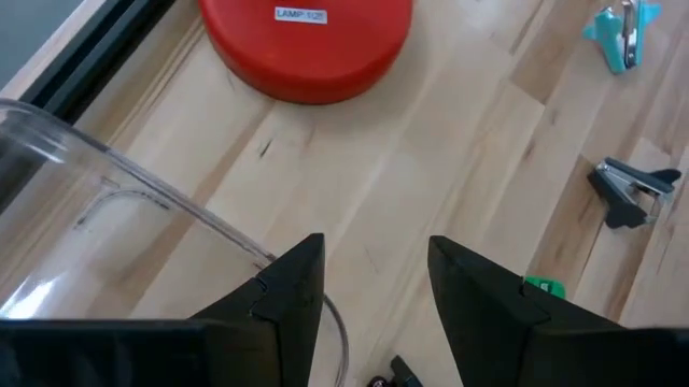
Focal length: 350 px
Vertically, in the gripper's view, how far is the small teal staple remover from the jaws' center line?
Options: up 8.7 cm | down 8.7 cm
Answer:
up 8.7 cm
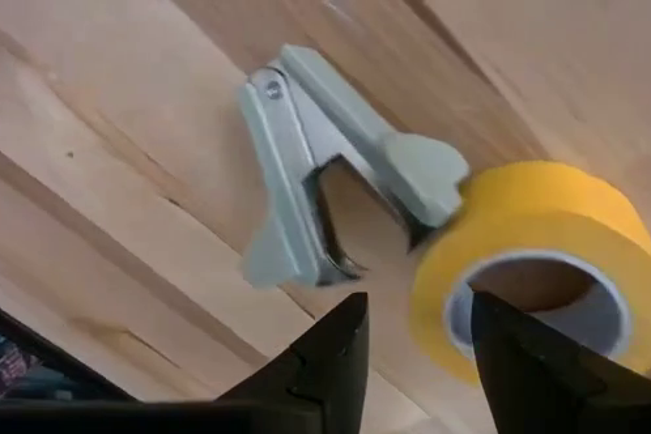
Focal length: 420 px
Vertically, in the gripper's view, how far is the yellow tape roll from the jaws' center line?
Options: up 2.9 cm | down 2.9 cm
Answer:
up 2.9 cm
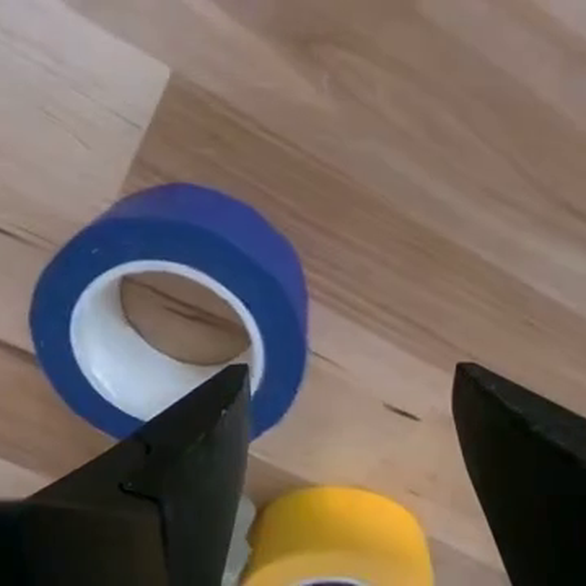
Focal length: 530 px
Vertically, in the gripper's view, how far is the blue tape roll from the jaws' center line?
Options: up 3.0 cm | down 3.0 cm
Answer:
up 3.0 cm
